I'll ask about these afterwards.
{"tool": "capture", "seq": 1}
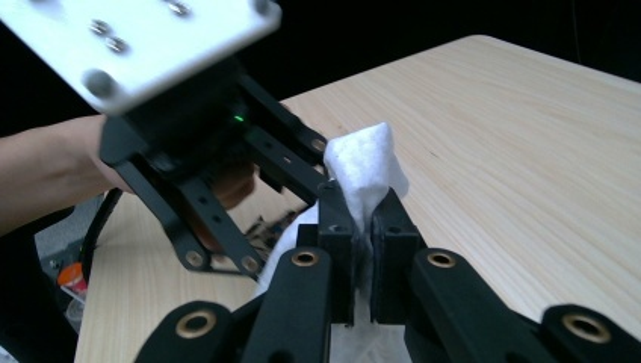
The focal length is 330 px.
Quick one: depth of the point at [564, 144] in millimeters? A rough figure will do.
313 millimeters
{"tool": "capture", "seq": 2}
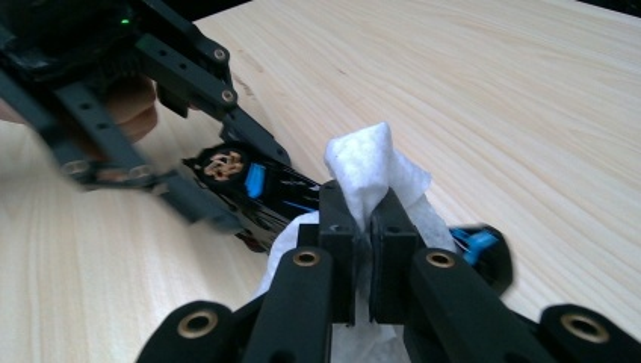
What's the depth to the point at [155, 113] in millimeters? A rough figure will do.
195 millimeters
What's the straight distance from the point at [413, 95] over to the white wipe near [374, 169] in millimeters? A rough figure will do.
194 millimeters
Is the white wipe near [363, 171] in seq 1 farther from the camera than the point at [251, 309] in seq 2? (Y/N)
Y
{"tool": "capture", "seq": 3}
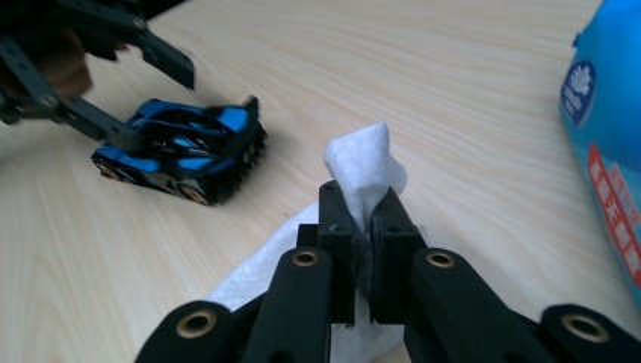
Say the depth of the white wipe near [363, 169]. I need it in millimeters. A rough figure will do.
94 millimeters
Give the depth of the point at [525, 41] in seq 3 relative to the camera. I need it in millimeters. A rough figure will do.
233 millimeters
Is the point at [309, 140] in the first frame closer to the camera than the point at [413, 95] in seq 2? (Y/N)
Y
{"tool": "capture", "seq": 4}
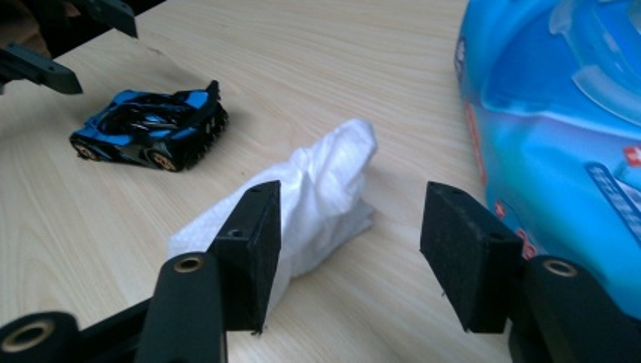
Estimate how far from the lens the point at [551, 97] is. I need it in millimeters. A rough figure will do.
119 millimeters
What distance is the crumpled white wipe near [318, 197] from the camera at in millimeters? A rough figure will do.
153 millimeters
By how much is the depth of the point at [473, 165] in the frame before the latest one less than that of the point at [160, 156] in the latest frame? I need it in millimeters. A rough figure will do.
54 millimeters
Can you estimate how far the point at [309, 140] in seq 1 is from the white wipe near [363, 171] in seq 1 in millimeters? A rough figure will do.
73 millimeters
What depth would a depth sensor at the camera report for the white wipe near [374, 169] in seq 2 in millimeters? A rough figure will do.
92 millimeters
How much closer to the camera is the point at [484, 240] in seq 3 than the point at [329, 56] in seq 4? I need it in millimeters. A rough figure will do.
149 millimeters
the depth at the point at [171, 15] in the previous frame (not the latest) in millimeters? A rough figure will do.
486 millimeters
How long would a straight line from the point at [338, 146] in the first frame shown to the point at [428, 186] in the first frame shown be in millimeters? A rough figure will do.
225 millimeters
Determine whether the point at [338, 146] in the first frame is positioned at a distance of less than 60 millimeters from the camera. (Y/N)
N
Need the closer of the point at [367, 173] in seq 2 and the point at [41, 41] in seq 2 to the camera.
the point at [367, 173] in seq 2
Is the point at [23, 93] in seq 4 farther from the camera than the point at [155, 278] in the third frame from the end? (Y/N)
Y
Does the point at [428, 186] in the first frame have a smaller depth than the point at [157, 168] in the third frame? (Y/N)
N
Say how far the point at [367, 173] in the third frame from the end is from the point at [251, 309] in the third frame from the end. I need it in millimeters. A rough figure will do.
47 millimeters
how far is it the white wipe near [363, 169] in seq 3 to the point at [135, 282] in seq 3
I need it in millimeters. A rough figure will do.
156 millimeters
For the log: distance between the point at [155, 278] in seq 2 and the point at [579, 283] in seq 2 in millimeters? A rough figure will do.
221 millimeters
